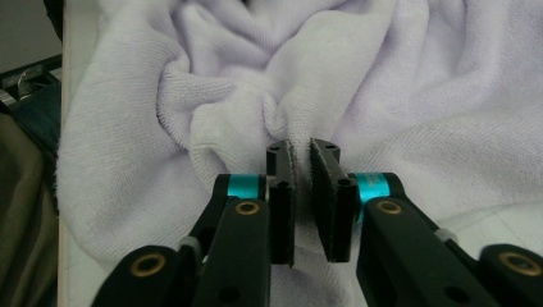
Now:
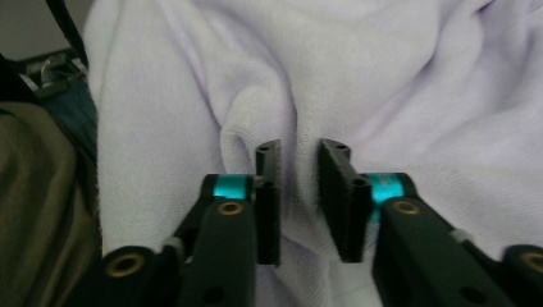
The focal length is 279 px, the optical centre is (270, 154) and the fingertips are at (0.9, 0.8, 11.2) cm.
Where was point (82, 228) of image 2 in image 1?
[51, 231]
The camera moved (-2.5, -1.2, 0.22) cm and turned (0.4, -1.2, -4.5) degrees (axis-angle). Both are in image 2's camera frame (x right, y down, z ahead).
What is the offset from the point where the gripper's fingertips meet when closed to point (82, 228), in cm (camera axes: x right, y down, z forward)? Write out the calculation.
In image 1: (51, 231)
Lens distortion: small
Corrected for the turn = (51, 231) rotated by (-0.4, 1.2, 4.5) degrees = (55, 215)
Parallax in x = 55 - 82 = -27 px
Pixels from centre = 55 - 270 = -215 px
Depth = (focal length * move right - pixels from centre * move ahead) / parallax = (279 * (-2.5) - (-215) * 0.22) / (-27) = (-697.5 - (-47.3)) / (-27) = -650.2 / (-27) = 24.1 cm
Right of the camera: about -16.4 cm
Down from the camera: about 6.5 cm
From the fingertips = (right, down, depth) - fingertips = (-16.4, 6.5, 24.1) - (0.9, 0.8, 11.2) = (-17.3, 5.7, 12.9) cm
If I closed now, would that point be between the fingertips? no
